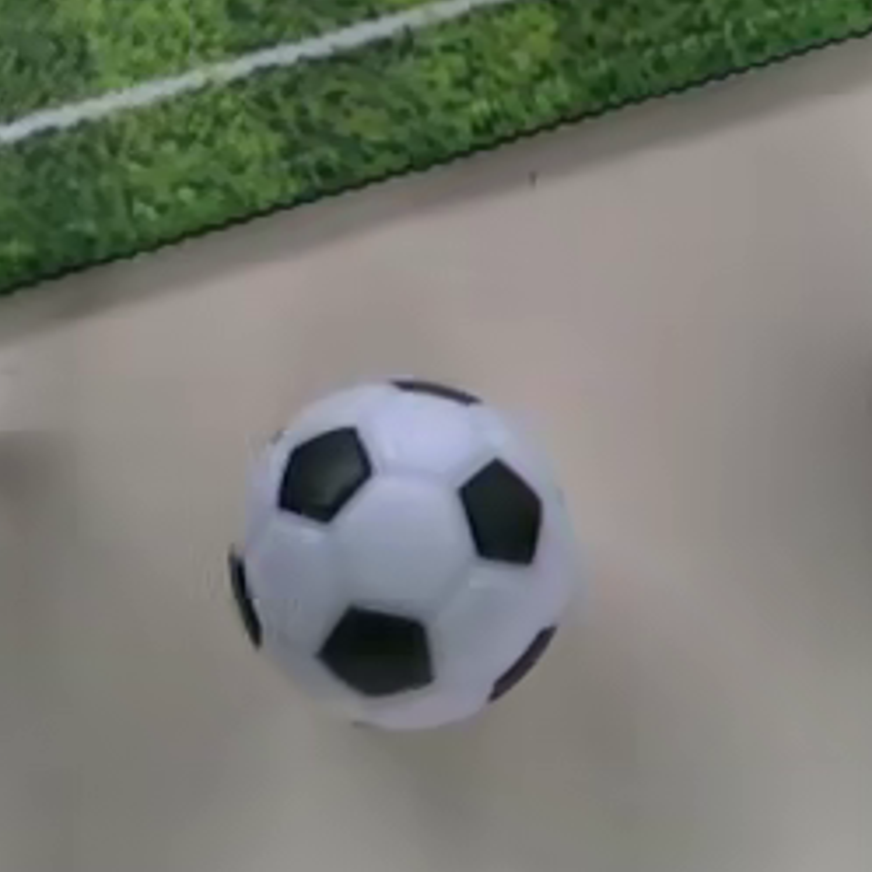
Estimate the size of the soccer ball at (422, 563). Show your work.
Actual span ≈ 2.3 cm
Endpoints: (256, 464), (550, 640)
Span in pixels = √((550 - 256)² + (640 - 464)²) = 343 px
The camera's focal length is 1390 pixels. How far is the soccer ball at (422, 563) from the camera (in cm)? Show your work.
Distance from the camera = focal length × actual span / span in pixels = 1390 × 2.3 / 343 = 9.3 cm
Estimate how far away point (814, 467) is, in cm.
10.8
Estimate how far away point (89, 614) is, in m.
0.104
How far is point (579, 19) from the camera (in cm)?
12.1
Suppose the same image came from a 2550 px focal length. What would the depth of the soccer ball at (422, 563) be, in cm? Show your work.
Distance from the camera = focal length × actual span / span in pixels = 2550 × 2.3 / 343 = 17.1 cm
